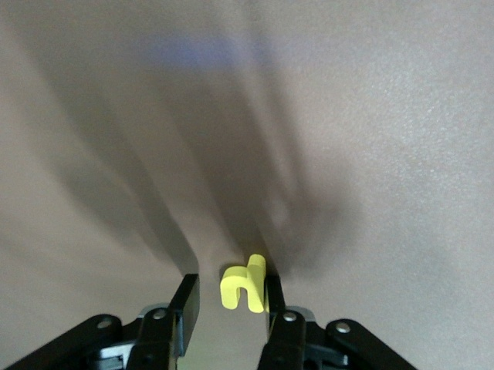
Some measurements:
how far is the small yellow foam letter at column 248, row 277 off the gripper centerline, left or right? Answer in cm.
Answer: right by 1.0 centimetres
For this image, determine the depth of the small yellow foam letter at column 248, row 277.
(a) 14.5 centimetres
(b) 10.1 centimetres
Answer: a
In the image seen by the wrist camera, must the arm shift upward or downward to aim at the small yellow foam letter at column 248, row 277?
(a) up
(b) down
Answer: a
